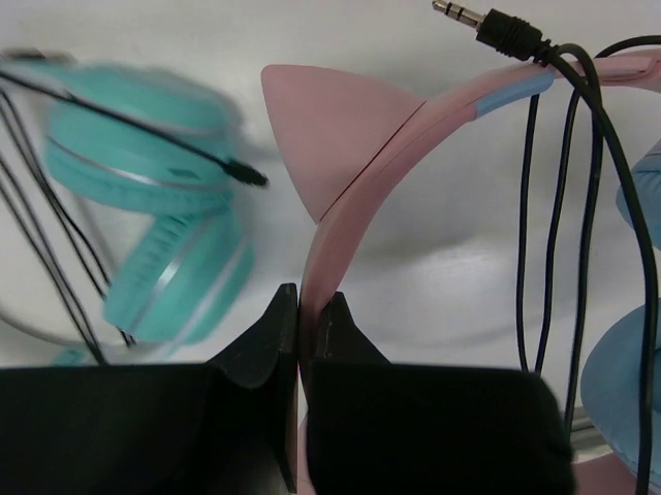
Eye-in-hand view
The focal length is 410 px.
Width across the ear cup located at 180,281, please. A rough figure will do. 0.05 m
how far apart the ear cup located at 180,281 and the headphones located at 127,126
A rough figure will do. 0.07 m
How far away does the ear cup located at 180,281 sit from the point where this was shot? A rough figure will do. 0.18 m
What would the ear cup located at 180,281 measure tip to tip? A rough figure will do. 0.08 m
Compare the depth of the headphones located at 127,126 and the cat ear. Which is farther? the headphones
